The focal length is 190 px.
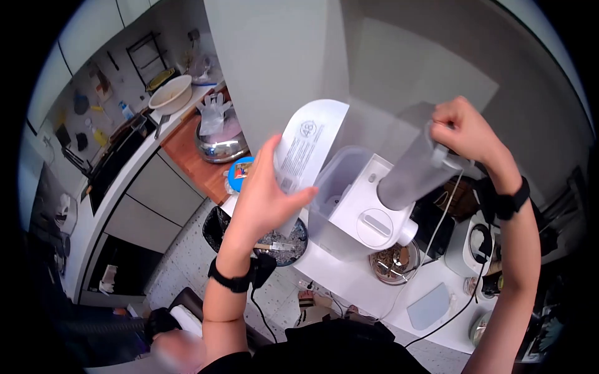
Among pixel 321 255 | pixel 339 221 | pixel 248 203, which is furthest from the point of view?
pixel 321 255

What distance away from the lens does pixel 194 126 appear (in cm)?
94.6

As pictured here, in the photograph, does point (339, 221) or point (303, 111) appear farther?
point (339, 221)

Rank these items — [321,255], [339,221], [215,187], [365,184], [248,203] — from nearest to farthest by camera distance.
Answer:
[248,203], [339,221], [365,184], [321,255], [215,187]

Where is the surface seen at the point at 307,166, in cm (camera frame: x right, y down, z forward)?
(-0.4, -2.9, 26.5)

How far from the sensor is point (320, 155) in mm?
262

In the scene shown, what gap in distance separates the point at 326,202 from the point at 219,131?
54.9 centimetres

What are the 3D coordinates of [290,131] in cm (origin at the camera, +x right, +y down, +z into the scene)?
(-2.9, -8.2, 27.7)

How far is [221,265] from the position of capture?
0.760 feet

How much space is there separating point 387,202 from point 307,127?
0.264m

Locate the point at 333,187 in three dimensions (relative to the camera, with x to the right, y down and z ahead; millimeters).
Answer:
(74, 1, 612)

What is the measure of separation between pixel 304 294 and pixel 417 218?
1.050 meters

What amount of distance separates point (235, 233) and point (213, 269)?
3.17 inches

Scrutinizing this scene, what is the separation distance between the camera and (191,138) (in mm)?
893

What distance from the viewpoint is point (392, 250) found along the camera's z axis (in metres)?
0.642

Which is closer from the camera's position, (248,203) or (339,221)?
(248,203)

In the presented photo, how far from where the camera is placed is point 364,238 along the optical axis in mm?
377

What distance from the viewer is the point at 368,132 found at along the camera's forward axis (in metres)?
0.469

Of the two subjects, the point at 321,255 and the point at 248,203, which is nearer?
the point at 248,203

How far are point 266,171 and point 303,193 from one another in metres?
0.055

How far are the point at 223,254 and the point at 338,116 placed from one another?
250 millimetres

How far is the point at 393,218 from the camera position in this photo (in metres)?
0.407

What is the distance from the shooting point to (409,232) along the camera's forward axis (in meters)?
0.393
